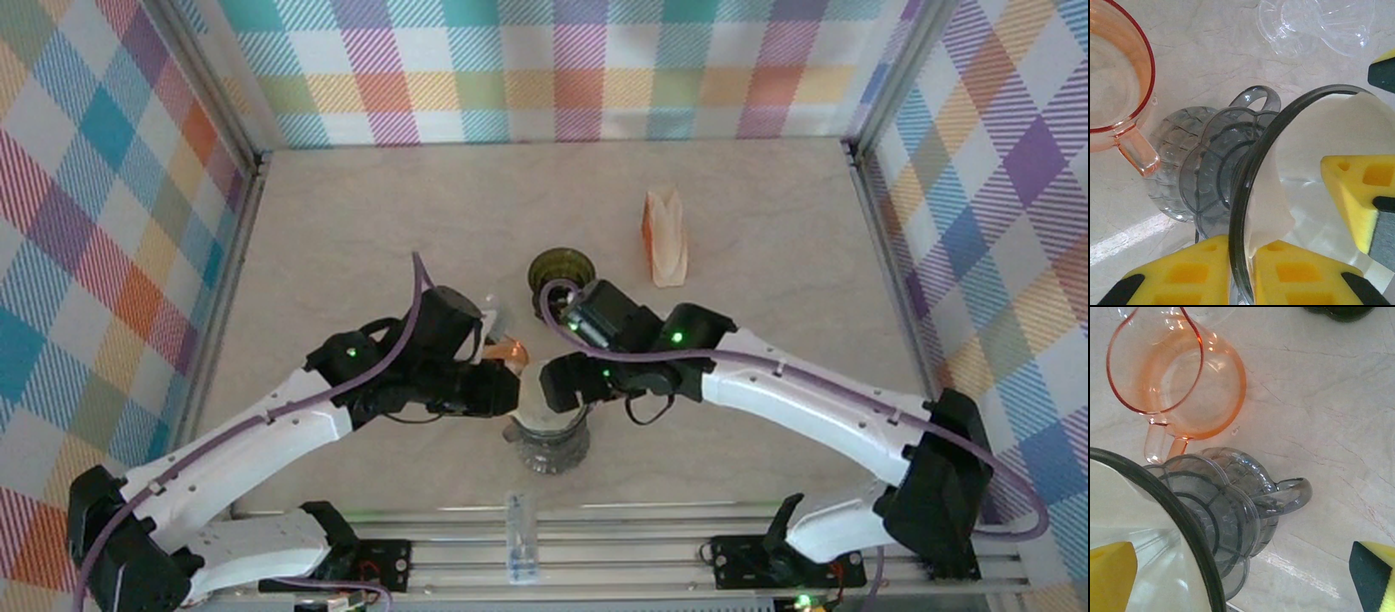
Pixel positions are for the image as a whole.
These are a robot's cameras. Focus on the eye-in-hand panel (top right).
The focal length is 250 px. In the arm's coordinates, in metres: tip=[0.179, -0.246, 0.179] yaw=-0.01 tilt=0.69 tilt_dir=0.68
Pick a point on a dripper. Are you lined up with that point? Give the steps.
Dripper: pixel (1208, 172)
Where the gripper would land if lowered vertically: (1145, 187)
Gap right in the image ≈ 0.017 m
Gap up in the image ≈ 0.022 m
Image right, in the arm's axes = (cos(yaw), sin(yaw)) = (cos(-0.01), sin(-0.01)) = (1.000, -0.010)
Image up, in the arm's axes = (-sin(yaw), cos(yaw)) = (0.010, 1.000)
Move = gap right × image right + gap up × image up = 0.017 × (1.000, -0.010) + 0.022 × (0.010, 1.000) = (0.017, 0.022) m
Target = tip + move = (0.179, -0.246) + (0.017, 0.022) = (0.196, -0.224) m
Length of the move = √(0.017² + 0.022²) = 0.028 m
Lined up (within 0.02 m)? 0.028 ≥ 0.02, so no
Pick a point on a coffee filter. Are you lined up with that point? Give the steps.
Coffee filter: pixel (1339, 140)
Where the gripper would land if lowered vertically: (1145, 187)
Gap right in the image ≈ 0.059 m
Gap up in the image ≈ 0.041 m
Image right, in the arm's axes = (cos(yaw), sin(yaw)) = (cos(-0.01), sin(-0.01)) = (1.000, -0.010)
Image up, in the arm's axes = (-sin(yaw), cos(yaw)) = (0.010, 1.000)
Move = gap right × image right + gap up × image up = 0.059 × (1.000, -0.010) + 0.041 × (0.010, 1.000) = (0.059, 0.040) m
Target = tip + move = (0.179, -0.246) + (0.059, 0.040) = (0.238, -0.206) m
Length of the move = √(0.059² + 0.040²) = 0.071 m
Lined up (within 0.02 m)? 0.071 ≥ 0.02, so no
